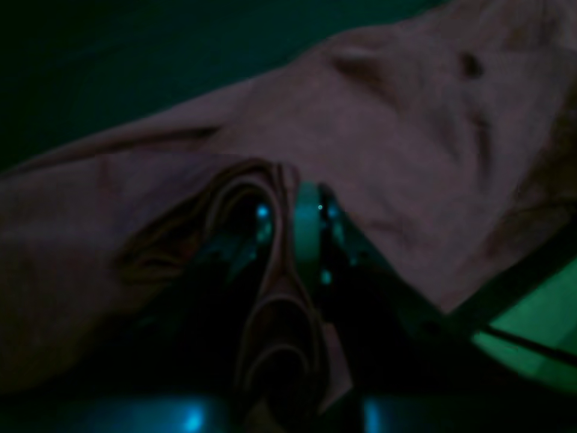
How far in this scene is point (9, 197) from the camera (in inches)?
5.34

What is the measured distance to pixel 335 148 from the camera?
0.606 ft

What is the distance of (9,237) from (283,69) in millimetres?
149

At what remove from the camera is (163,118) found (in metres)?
0.16

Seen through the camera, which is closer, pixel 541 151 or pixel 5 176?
pixel 5 176

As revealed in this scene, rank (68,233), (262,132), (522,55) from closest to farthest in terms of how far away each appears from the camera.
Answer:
(68,233) → (262,132) → (522,55)

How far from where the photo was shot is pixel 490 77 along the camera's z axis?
212 mm

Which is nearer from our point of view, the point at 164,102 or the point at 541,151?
the point at 164,102

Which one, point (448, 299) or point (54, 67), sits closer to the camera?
point (54, 67)

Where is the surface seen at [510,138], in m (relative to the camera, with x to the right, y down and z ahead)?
(0.145, -0.051, 0.210)

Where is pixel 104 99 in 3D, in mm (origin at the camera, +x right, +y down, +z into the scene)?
(-86, -55, 155)

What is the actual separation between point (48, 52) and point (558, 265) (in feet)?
1.15

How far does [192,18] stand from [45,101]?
0.262ft

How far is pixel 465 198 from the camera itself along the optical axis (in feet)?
0.65

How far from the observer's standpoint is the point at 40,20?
0.485ft

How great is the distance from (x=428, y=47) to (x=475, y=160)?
75mm

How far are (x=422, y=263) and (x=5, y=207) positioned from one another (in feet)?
0.68

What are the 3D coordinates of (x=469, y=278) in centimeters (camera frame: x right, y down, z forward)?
(11.9, 4.1, 21.2)

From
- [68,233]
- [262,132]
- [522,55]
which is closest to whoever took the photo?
[68,233]

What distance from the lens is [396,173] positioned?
0.631 ft

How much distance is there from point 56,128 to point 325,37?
0.477 ft

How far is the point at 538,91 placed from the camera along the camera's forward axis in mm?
224

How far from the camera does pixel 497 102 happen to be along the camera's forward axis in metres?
0.21
